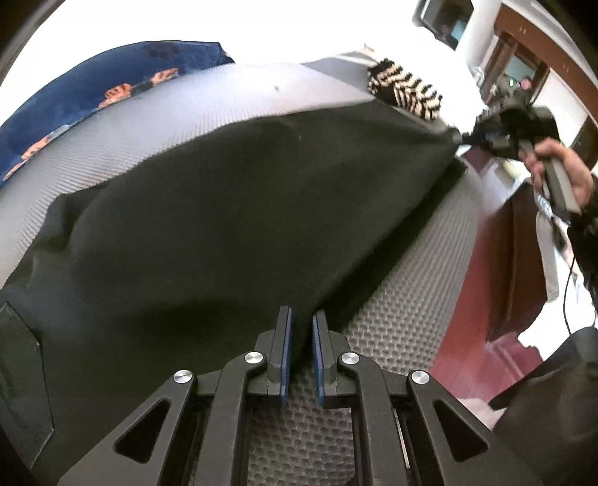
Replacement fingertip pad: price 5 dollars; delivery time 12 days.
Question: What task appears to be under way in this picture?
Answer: Handling or folding a dark garment.

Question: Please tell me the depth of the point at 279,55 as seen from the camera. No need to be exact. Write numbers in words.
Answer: Four hundred eighty-eight millimetres

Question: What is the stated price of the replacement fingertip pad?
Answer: The stated price of the replacement fingertip pad is 5 dollars.

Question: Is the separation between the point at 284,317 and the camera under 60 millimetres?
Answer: Nope

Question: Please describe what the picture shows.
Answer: A two-jaw gripper is positioned at the edge of a black garment spread on a grey textured surface, while a person's hand at the right holds another gripper-like device near the garment's far end.

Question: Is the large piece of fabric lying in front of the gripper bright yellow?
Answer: No, it is black.

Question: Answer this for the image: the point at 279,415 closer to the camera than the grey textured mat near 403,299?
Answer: Yep

